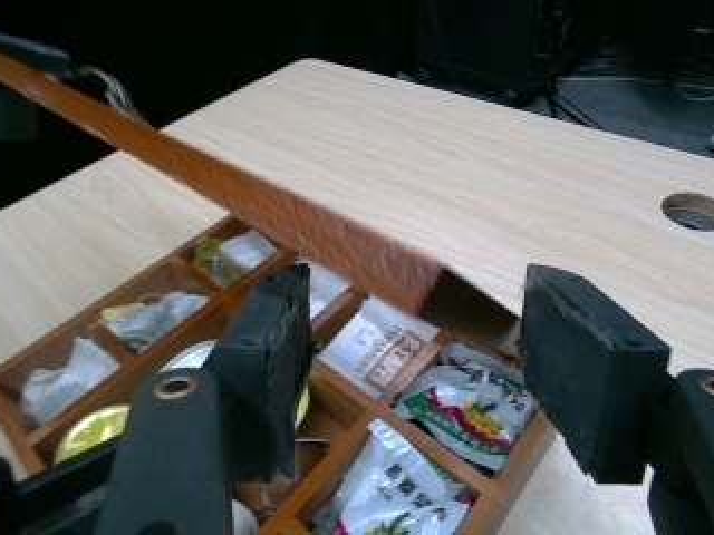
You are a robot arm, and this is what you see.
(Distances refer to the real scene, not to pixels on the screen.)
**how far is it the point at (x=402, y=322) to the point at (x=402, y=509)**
Around 10 centimeters.

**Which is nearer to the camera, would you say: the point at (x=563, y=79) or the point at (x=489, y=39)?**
The point at (x=489, y=39).

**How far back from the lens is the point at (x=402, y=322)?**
Around 28 centimeters.

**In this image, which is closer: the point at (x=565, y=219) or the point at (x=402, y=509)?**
The point at (x=402, y=509).

